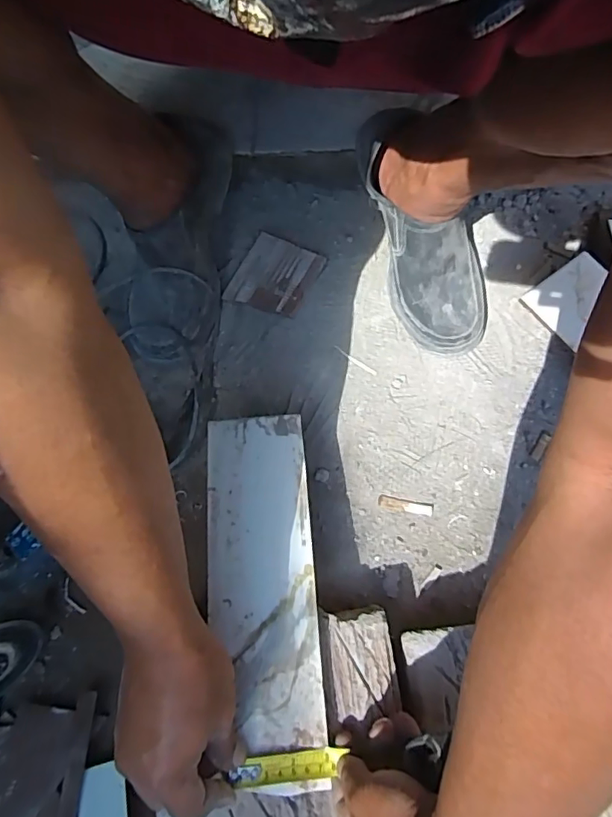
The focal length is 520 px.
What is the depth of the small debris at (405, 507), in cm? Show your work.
Endpoints: (377, 501), (433, 512)
Physical size: about 5.8 cm
Size in pixels = sqrt((433 - 377)^2 + (512 - 501)^2) = 57 px
Depth = focal length * physical size / size in pixels = 520 * 5.8 / 57 = 52.9 cm
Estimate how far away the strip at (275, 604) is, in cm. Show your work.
Endpoints: (247, 417), (273, 751)
Physical size: about 28.7 cm
Size in pixels = sqrt((273 - 247)^2 + (751 - 417)^2) = 335 px
Depth = focal length * physical size / size in pixels = 520 * 28.7 / 335 = 44.5 cm
